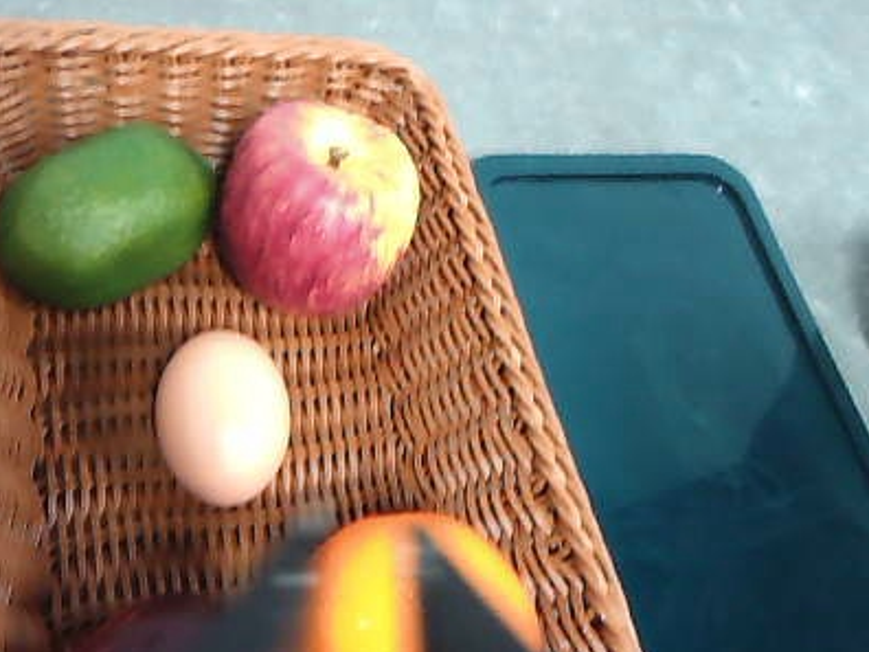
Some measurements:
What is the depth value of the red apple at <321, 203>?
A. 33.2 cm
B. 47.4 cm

A

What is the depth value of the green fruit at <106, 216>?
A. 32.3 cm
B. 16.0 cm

A

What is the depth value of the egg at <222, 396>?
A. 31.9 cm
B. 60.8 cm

A

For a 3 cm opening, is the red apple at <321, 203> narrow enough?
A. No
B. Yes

A

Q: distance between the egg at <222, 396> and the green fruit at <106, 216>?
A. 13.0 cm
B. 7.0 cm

B

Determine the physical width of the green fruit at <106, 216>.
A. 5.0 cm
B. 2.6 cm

A

